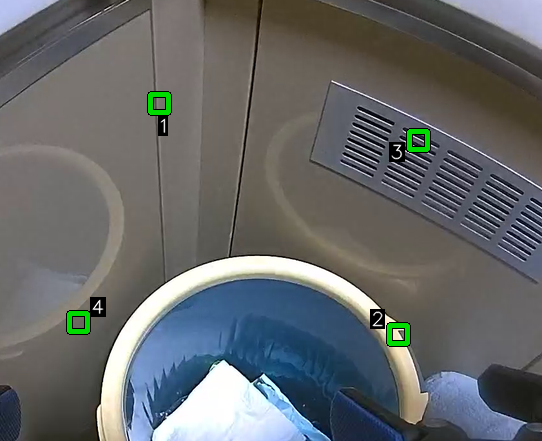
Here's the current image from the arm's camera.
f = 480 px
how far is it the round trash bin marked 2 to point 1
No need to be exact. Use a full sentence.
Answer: From the round trash bin marked 2 to point 1 it is 12 inches.
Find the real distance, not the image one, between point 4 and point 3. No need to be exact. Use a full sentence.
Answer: Taking depth into account, point 4 and point 3 are 12 inches apart.
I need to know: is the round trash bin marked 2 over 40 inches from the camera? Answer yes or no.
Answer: no
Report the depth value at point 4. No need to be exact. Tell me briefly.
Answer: The camera depth at point 4 is 15 inches.
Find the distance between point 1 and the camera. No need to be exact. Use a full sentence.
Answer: From where the picture was taken, point 1 is about 14 inches away.
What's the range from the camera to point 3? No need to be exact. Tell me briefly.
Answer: Looking through the camera, point 3 is about 14 inches away.
